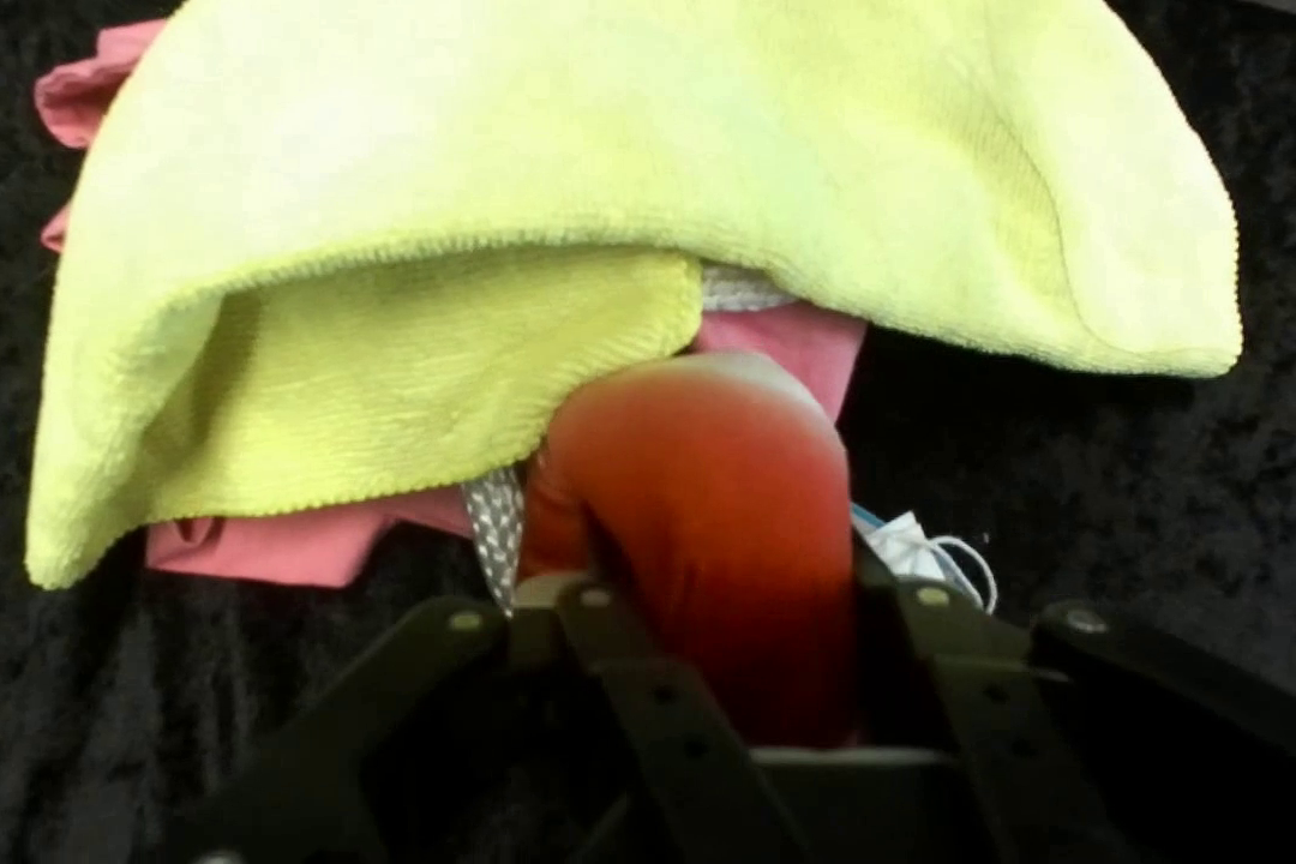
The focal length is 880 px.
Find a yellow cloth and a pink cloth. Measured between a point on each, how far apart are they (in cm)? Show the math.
Yellow cloth: at (397, 181), depth ≈ 15.6 cm
Pink cloth: at (306, 547), depth ≈ 20.4 cm
Gap across the image ≈ 7.7 cm
Depth gap = 20.4 − 15.6 = 4.8 cm
Distance = √(gap across the image² + depth gap²) = √(7.7² + 4.8²) = 9.1 cm
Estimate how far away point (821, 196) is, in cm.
18.9
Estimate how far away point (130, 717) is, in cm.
20.5
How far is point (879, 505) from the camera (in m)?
0.237
